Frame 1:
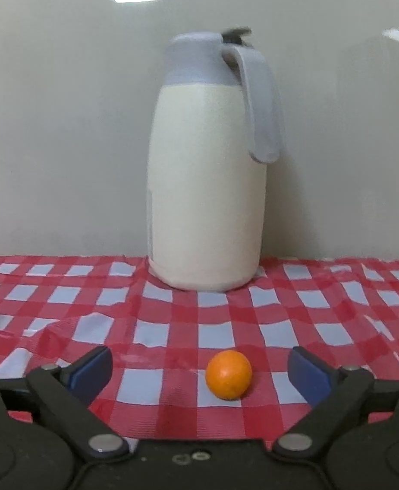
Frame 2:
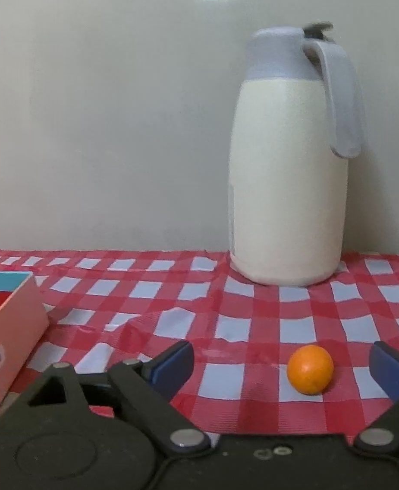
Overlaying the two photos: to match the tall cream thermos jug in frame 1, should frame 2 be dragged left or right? left
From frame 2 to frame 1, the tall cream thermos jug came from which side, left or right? right
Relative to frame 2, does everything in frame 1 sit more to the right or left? left
